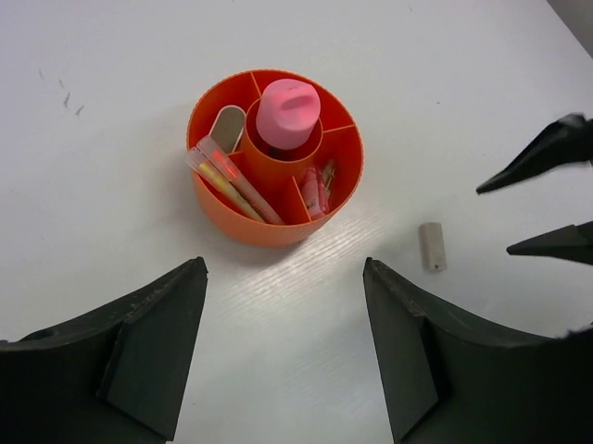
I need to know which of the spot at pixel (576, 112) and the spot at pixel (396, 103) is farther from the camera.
That would be the spot at pixel (576, 112).
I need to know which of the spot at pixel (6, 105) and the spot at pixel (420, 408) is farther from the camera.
That would be the spot at pixel (6, 105).
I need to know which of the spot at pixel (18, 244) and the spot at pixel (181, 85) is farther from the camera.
That would be the spot at pixel (181, 85).
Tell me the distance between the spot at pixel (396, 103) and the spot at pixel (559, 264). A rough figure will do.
Estimated: 286 millimetres.
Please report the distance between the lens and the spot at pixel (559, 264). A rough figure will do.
Depth: 444 millimetres.
